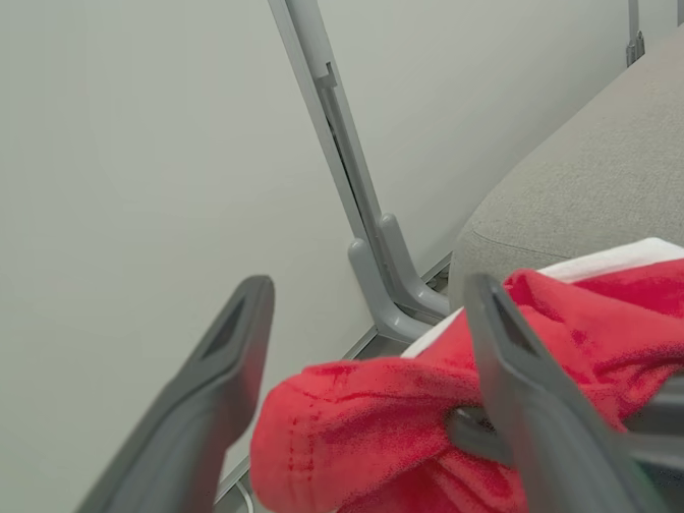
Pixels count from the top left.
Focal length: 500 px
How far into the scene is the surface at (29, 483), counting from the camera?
I'd estimate 54.4cm.
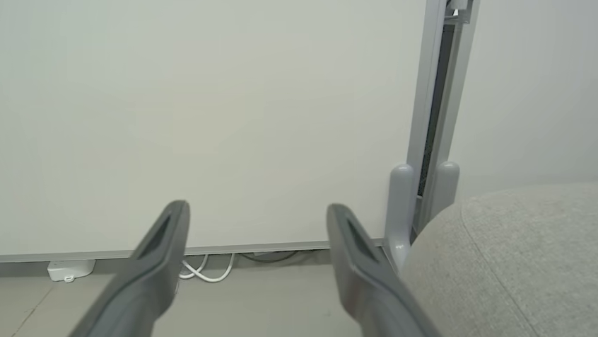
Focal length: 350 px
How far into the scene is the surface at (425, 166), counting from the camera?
I'd estimate 65.6cm.
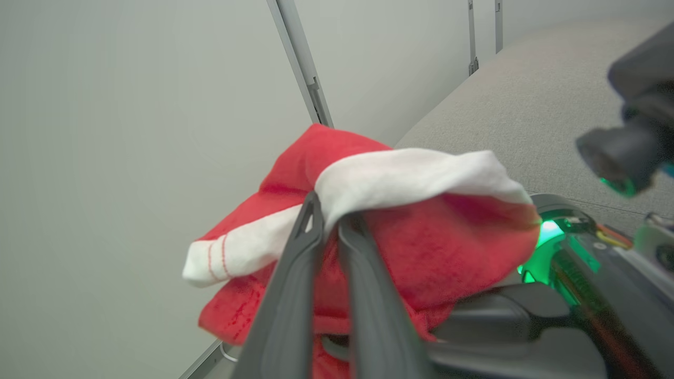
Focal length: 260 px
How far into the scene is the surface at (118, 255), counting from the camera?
I'd estimate 46.3cm.
